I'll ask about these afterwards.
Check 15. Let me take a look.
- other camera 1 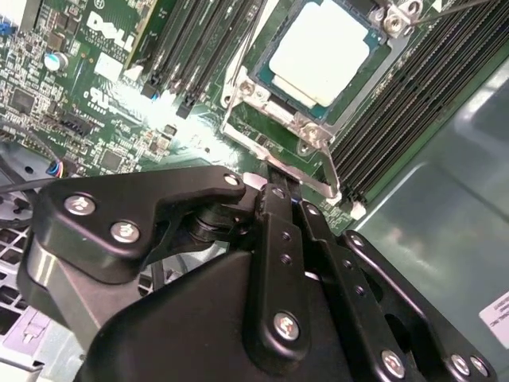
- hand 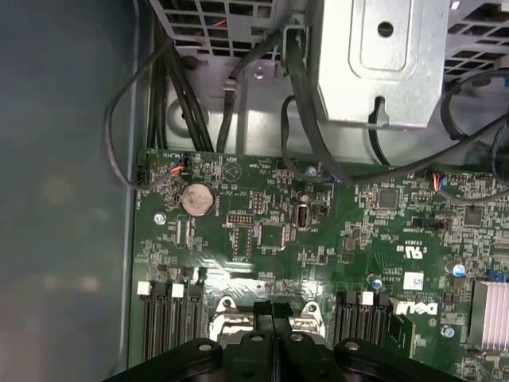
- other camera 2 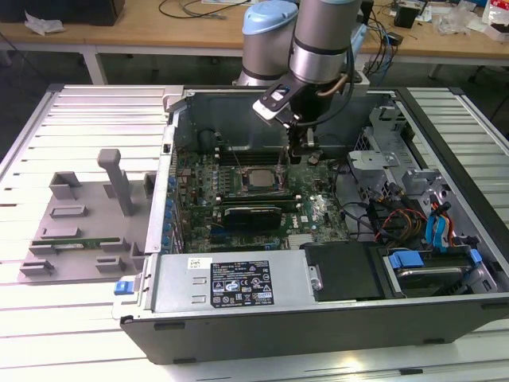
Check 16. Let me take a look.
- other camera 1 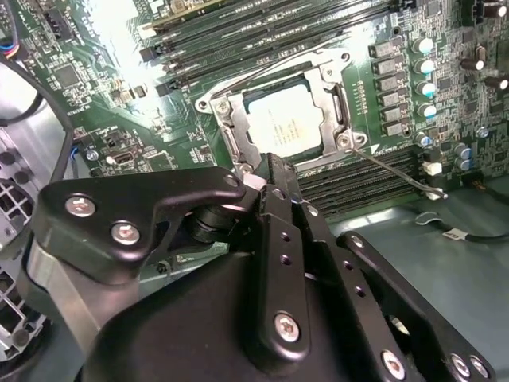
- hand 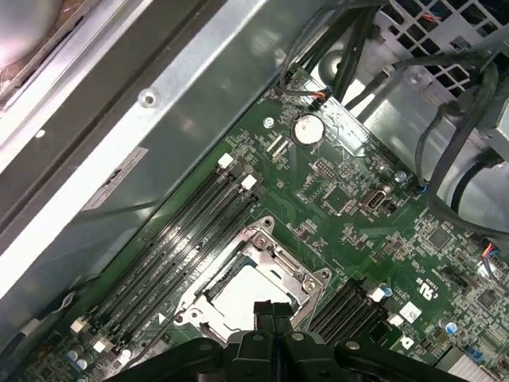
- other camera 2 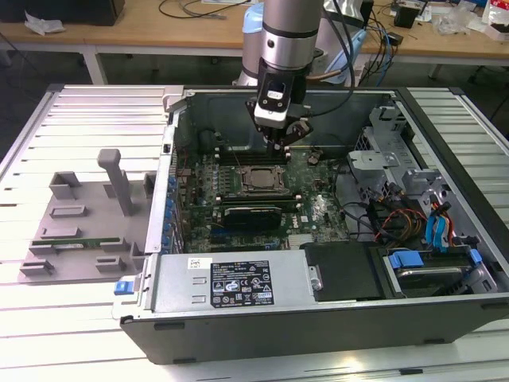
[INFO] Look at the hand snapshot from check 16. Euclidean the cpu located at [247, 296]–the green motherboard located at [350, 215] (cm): 9.3
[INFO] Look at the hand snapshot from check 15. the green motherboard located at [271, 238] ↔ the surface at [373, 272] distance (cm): 7.2
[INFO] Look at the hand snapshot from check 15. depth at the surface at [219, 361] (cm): 10.6
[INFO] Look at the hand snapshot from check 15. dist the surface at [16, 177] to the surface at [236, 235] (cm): 12.8
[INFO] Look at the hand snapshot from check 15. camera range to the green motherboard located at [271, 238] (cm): 20.6
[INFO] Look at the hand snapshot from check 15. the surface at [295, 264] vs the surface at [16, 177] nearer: surface at [16, 177]
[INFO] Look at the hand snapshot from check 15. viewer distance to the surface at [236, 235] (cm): 20.6
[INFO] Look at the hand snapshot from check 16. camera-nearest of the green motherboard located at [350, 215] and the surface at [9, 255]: surface at [9, 255]
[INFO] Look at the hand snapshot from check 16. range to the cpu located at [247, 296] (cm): 22.0
